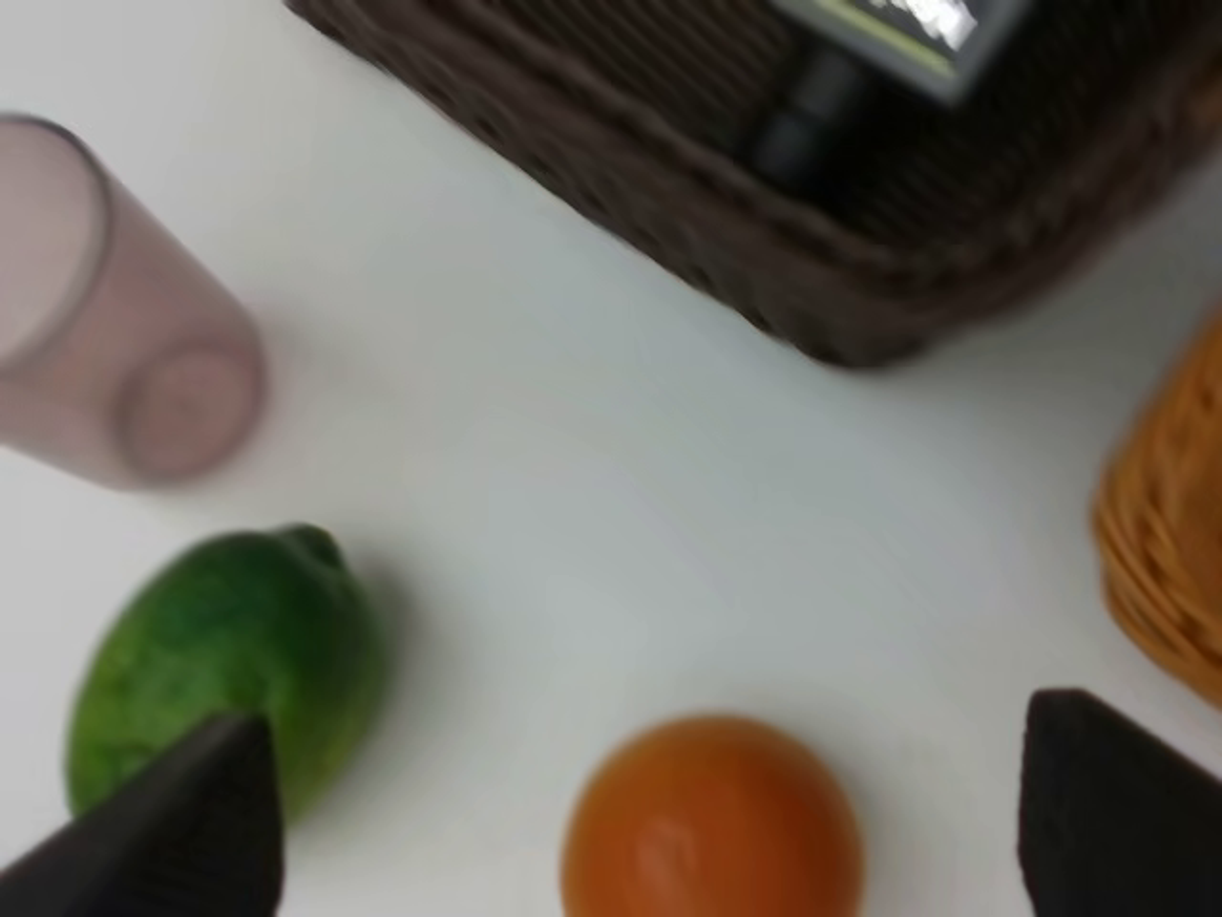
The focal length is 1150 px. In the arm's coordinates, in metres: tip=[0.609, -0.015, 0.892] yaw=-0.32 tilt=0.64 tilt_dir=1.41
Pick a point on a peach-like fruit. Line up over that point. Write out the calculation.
Peach-like fruit: at (713, 820)
Where the gripper would land: (708, 752)
Offset right in the picture ≈ 0.001 m
Offset up in the picture ≈ -0.015 m
Picture right, in the arm's axes = (cos(yaw), sin(yaw)) = (cos(-0.32), sin(-0.32)) = (0.949, -0.315)
Picture up, in the arm's axes = (-sin(yaw), cos(yaw)) = (0.315, 0.949)
Move = offset right × picture right + offset up × picture up = 0.001 × (0.949, -0.315) + (-0.015) × (0.315, 0.949) = (-0.004, -0.015) m
Target = tip + move = (0.609, -0.015) + (-0.004, -0.015) = (0.605, -0.030) m
Distance to move = √((-0.004)² + (-0.015)²) = 0.016 m
Lined up before the move (within 0.02 m)? 0.016 < 0.02, so yes
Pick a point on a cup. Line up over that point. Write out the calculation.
Cup: at (96, 304)
Where the gripper would land: (708, 752)
Offset right in the picture ≈ -0.137 m
Offset up in the picture ≈ 0.101 m
Picture right, in the arm's axes = (cos(yaw), sin(yaw)) = (cos(-0.32), sin(-0.32)) = (0.949, -0.315)
Picture up, in the arm's axes = (-sin(yaw), cos(yaw)) = (0.315, 0.949)
Move = offset right × picture right + offset up × picture up = -0.137 × (0.949, -0.315) + 0.101 × (0.315, 0.949) = (-0.098, 0.139) m
Target = tip + move = (0.609, -0.015) + (-0.098, 0.139) = (0.511, 0.124) m
Distance to move = √((-0.098)² + 0.139²) = 0.170 m
Lined up before the move (within 0.02 m)? 0.170 ≥ 0.02, so no
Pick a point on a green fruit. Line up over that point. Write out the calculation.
Green fruit: at (210, 661)
Where the gripper would land: (708, 752)
Offset right in the picture ≈ -0.110 m
Offset up in the picture ≈ 0.020 m
Picture right, in the arm's axes = (cos(yaw), sin(yaw)) = (cos(-0.32), sin(-0.32)) = (0.949, -0.315)
Picture up, in the arm's axes = (-sin(yaw), cos(yaw)) = (0.315, 0.949)
Move = offset right × picture right + offset up × picture up = -0.110 × (0.949, -0.315) + 0.020 × (0.315, 0.949) = (-0.098, 0.054) m
Target = tip + move = (0.609, -0.015) + (-0.098, 0.054) = (0.511, 0.039) m
Distance to move = √((-0.098)² + 0.054²) = 0.112 m
Lined up before the move (within 0.02 m)? 0.112 ≥ 0.02, so no
